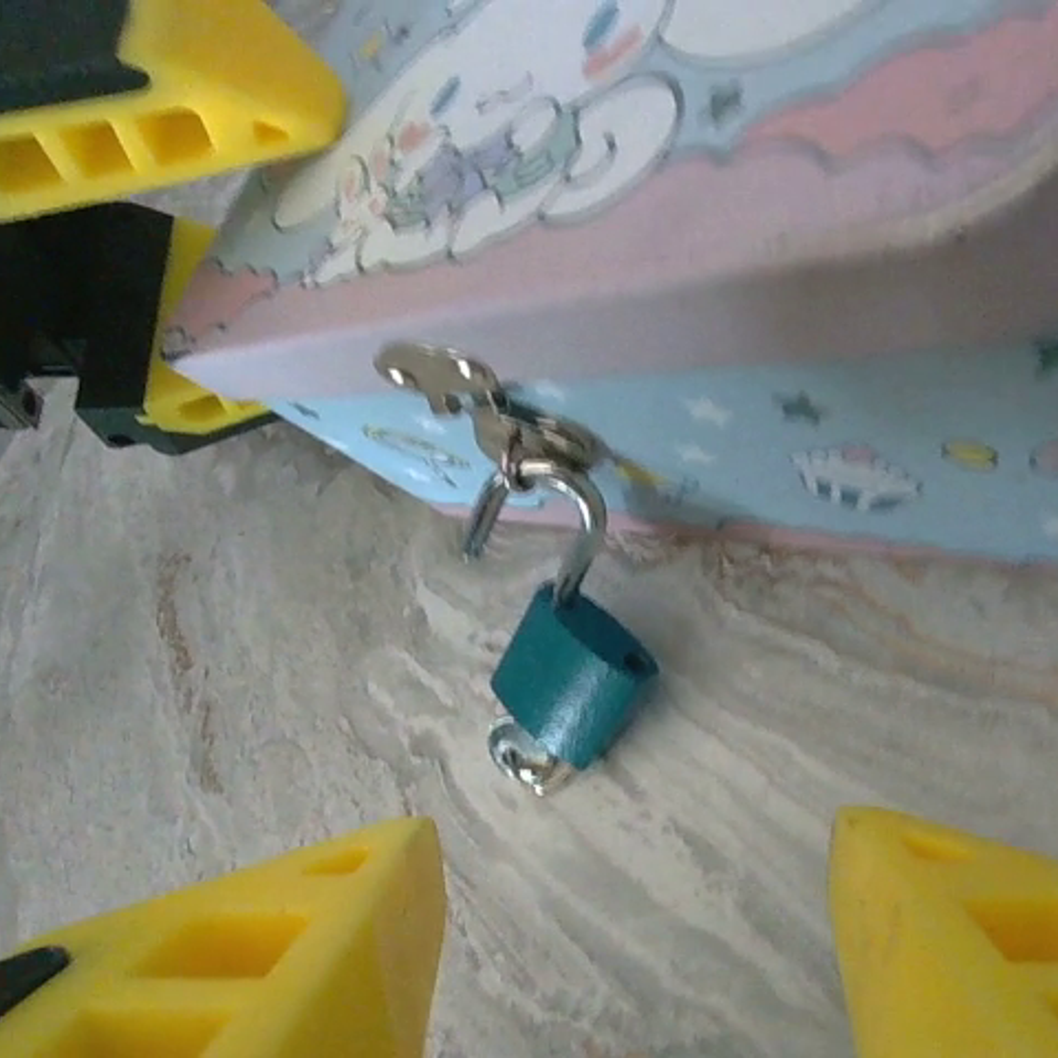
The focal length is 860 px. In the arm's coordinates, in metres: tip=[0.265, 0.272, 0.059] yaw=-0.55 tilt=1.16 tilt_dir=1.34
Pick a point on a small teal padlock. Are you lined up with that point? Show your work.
Small teal padlock: at (571, 677)
Spot straight below the gripper: (810, 914)
Error right in the picture ≈ -0.025 m
Error up in the picture ≈ 0.034 m
Picture right, in the arm's axes = (cos(yaw), sin(yaw)) = (cos(-0.55), sin(-0.55)) = (0.853, -0.523)
Picture up, in the arm's axes = (-sin(yaw), cos(yaw)) = (0.523, 0.853)
Move = error right × picture right + error up × picture up = -0.025 × (0.853, -0.523) + 0.034 × (0.523, 0.853) = (-0.004, 0.042) m
New position = tip + move = (0.265, 0.272) + (-0.004, 0.042) = (0.261, 0.314) m
Distance to move = √((-0.004)² + 0.042²) = 0.042 m
Lined up (within 0.02 m)? 0.042 ≥ 0.02, so no
